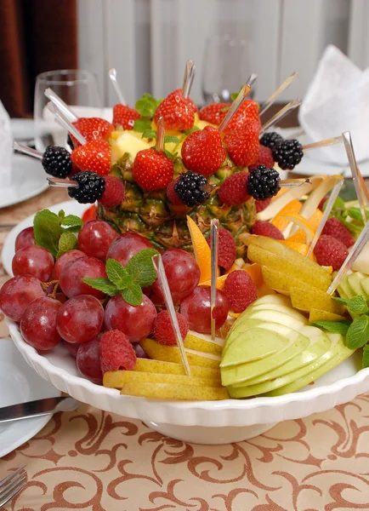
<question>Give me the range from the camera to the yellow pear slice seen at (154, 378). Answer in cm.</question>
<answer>53.1</answer>
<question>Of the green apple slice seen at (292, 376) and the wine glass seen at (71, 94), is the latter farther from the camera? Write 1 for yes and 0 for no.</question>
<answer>1</answer>
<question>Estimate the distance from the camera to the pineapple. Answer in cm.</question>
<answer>65.0</answer>
